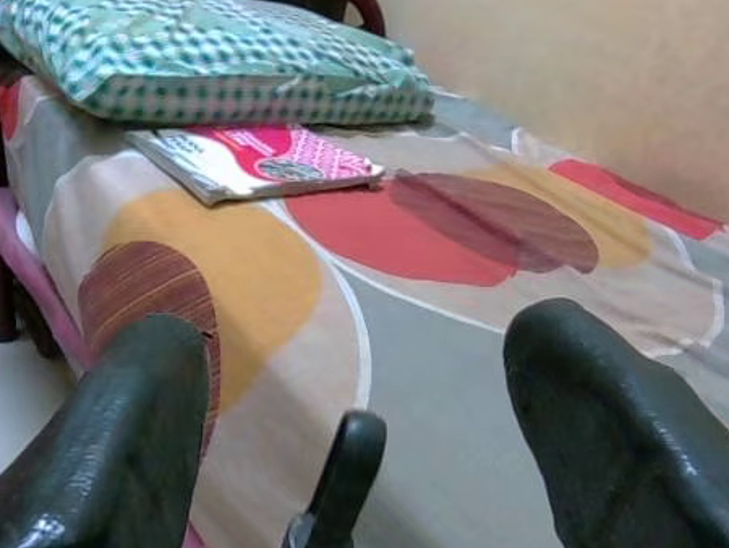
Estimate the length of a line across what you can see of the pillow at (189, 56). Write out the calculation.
True size: about 64.0 cm
Opposite edges: (3, 45), (422, 71)
Size in the image = sqrt((422 - 3)^2 + (71 - 45)^2) = 420 px
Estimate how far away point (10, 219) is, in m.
1.044
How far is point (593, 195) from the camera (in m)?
0.978
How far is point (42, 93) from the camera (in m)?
0.897
